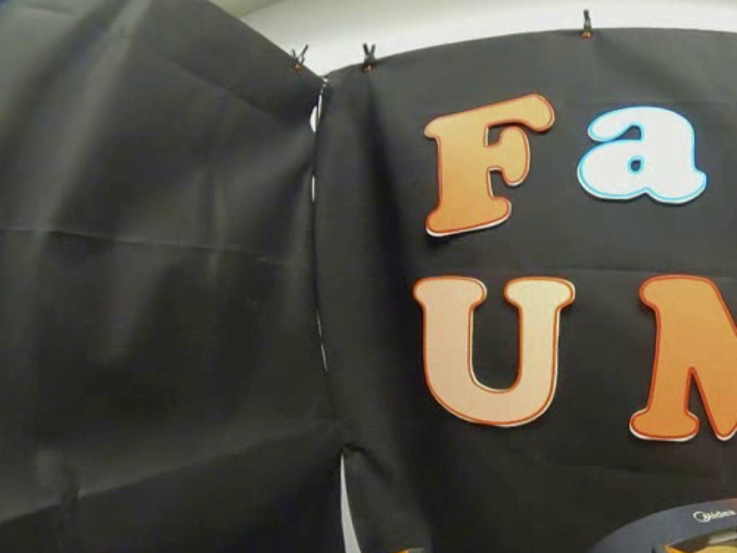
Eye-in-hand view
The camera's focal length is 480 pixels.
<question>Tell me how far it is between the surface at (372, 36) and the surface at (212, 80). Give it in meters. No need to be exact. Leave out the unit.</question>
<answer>0.51</answer>
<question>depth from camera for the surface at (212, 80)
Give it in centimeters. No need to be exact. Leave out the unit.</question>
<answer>87</answer>
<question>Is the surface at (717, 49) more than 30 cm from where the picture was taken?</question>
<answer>yes</answer>
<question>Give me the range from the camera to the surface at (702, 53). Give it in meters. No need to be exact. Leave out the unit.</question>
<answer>0.69</answer>
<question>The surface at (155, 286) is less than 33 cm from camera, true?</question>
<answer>no</answer>
